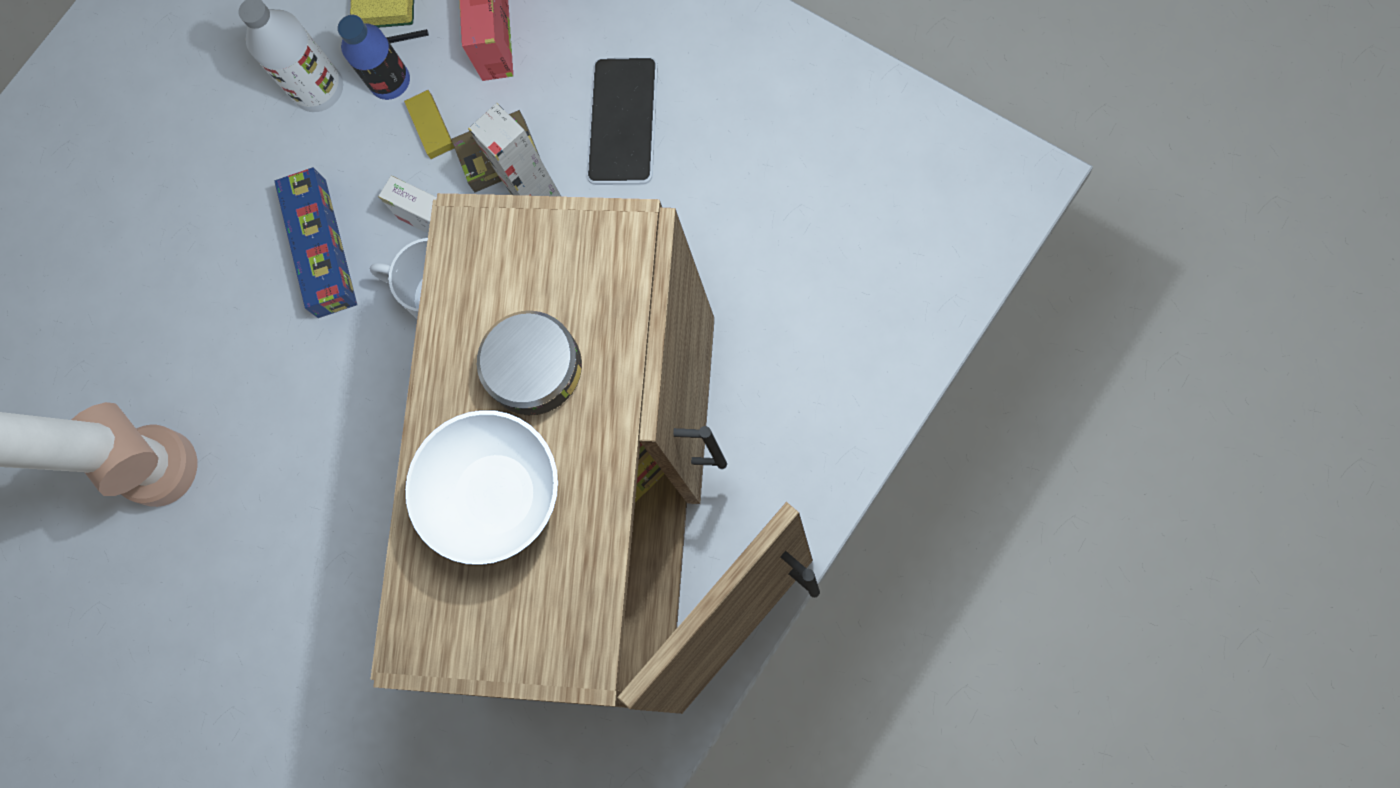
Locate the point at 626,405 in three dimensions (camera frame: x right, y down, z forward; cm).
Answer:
(-6.2, 1.0, 114.1)

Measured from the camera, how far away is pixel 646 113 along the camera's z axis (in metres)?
1.56

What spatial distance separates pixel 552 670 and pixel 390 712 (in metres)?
0.42

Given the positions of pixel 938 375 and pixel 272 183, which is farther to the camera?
pixel 272 183

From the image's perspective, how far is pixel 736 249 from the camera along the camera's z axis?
1516 millimetres

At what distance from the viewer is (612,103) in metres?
1.57

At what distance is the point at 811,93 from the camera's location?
155.1cm

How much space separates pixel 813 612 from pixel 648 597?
2.603 ft

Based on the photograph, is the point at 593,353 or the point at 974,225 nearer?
the point at 593,353

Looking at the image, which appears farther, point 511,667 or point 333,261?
point 333,261

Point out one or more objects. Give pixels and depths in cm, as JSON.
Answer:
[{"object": "box", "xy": [512, 154], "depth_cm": 139.2}]

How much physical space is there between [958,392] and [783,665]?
532mm

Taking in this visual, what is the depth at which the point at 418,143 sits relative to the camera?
62.78 inches

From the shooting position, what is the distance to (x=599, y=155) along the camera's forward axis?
1555 mm

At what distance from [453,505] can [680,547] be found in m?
0.36

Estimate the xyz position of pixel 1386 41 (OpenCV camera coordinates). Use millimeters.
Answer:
(1166, -599, 2284)

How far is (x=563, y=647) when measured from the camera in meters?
1.10

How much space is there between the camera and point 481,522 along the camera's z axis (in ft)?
3.70
